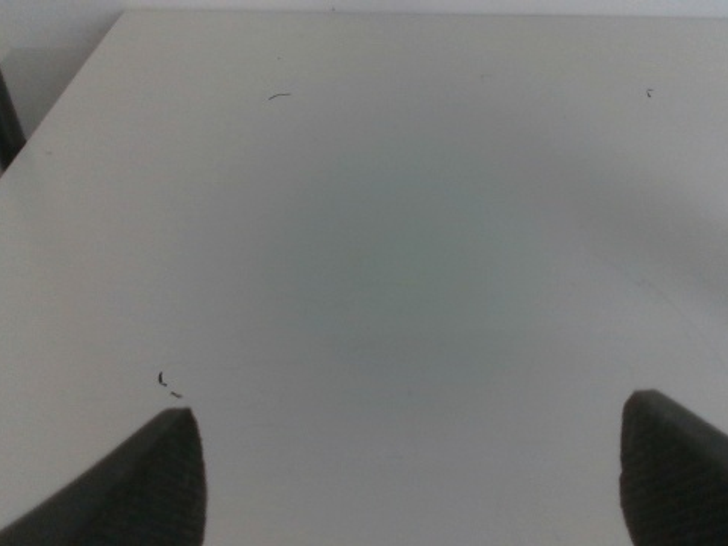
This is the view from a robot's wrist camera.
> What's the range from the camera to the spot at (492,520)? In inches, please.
9.2 in
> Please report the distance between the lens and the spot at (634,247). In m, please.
0.344 m
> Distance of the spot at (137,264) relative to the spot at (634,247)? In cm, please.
24.8 cm
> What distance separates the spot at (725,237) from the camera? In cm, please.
34.9 cm
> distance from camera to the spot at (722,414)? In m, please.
0.265 m
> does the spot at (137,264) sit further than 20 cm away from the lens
yes
